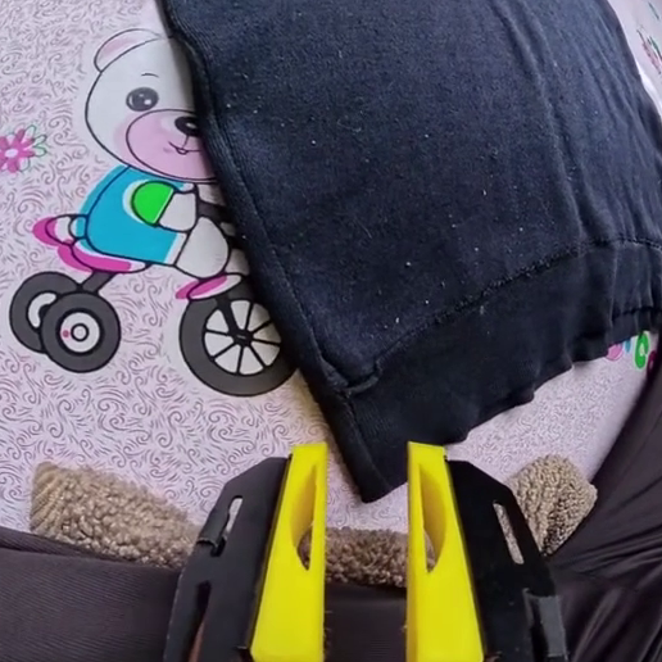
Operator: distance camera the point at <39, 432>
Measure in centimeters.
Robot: About 12 centimeters.
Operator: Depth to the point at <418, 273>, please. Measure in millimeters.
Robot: About 182 millimeters.
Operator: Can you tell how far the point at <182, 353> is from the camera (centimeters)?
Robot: About 15 centimeters.
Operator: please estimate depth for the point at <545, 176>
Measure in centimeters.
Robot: About 21 centimeters.
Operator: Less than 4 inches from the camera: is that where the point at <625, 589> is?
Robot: No.
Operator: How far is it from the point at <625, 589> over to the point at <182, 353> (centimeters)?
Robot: About 32 centimeters.
